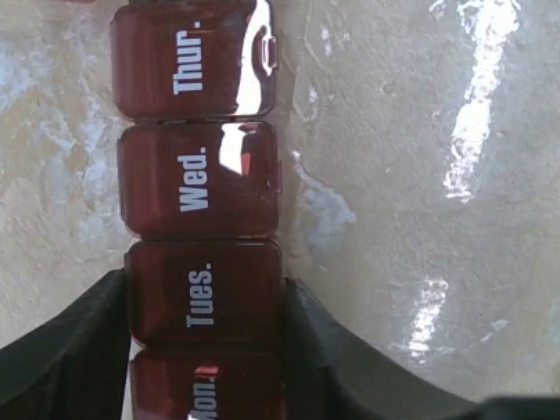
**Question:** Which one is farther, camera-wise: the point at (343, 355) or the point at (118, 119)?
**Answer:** The point at (118, 119).

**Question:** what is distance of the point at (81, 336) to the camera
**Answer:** 9.4 centimetres.

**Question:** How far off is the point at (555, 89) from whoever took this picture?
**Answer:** 14.3 centimetres.

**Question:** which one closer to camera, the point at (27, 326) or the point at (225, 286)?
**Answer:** The point at (225, 286).

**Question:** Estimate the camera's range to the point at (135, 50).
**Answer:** 12.4 centimetres.

